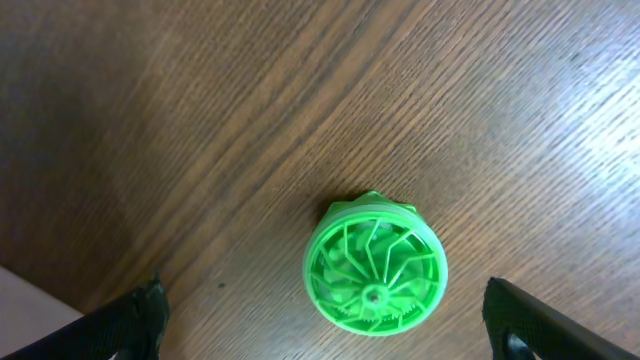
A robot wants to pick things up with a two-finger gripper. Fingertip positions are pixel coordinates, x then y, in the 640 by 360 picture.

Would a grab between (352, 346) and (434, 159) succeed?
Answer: Yes

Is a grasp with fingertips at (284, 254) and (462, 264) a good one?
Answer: Yes

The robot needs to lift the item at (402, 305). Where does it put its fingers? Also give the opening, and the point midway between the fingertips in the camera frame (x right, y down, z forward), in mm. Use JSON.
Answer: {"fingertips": [[283, 259], [465, 249]], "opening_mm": 72, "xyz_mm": [22, 30, 130]}

